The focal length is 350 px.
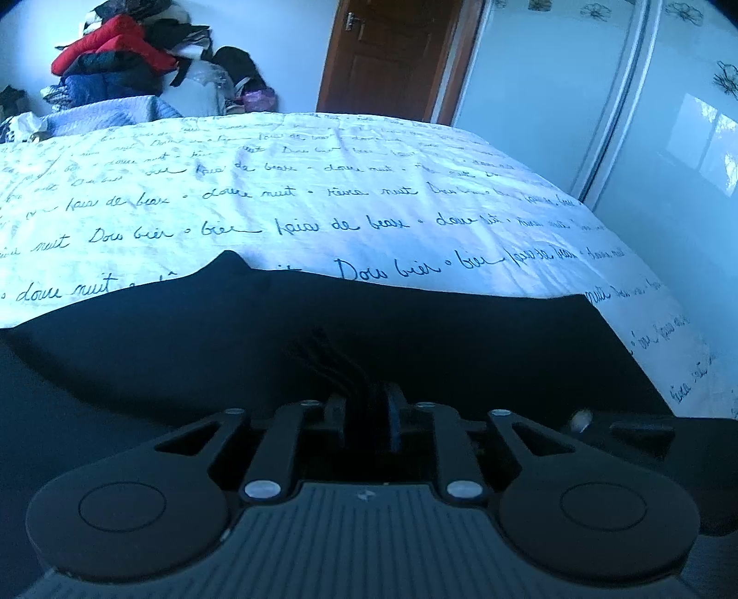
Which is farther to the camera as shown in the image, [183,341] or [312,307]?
[312,307]

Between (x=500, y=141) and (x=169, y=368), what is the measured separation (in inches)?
49.07

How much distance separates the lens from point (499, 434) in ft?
0.258

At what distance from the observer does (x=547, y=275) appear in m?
0.290

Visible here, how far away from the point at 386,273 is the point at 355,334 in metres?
0.078

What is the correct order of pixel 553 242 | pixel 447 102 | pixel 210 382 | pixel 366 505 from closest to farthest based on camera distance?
pixel 366 505, pixel 210 382, pixel 553 242, pixel 447 102

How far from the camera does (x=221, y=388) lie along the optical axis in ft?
0.475

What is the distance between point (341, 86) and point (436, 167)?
6.592 feet

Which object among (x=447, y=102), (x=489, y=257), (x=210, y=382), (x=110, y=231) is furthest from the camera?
(x=447, y=102)

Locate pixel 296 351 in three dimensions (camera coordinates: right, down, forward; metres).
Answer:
(-0.033, 0.020, 0.163)

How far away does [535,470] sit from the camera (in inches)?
2.41

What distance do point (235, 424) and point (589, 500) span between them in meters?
0.085

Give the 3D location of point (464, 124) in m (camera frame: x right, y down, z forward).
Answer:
(0.410, -0.767, 1.236)

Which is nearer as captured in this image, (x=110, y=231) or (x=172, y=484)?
(x=172, y=484)

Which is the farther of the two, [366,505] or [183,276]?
[183,276]

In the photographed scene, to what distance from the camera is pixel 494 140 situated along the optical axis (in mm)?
1089

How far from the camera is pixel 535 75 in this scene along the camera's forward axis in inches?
32.68

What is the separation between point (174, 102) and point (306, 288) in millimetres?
1776

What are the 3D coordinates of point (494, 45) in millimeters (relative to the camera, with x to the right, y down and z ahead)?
(494, -1015, 960)

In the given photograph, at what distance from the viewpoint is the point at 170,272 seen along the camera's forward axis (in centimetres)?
20.2

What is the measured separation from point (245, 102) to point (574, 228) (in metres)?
1.922

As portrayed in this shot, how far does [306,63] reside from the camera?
5.961 ft

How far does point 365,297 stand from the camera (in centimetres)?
20.1
